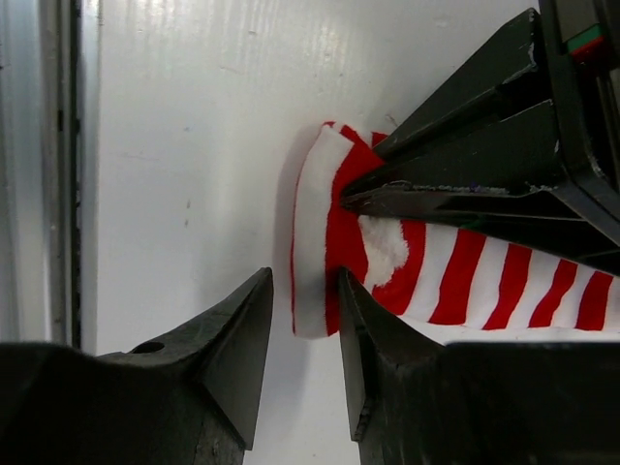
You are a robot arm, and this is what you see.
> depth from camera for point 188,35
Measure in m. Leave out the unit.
0.132
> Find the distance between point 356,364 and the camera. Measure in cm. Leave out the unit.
8.6
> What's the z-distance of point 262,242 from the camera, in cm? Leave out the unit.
16.3
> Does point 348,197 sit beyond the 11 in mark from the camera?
No.
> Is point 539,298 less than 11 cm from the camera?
No.
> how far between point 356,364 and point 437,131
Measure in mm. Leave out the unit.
75
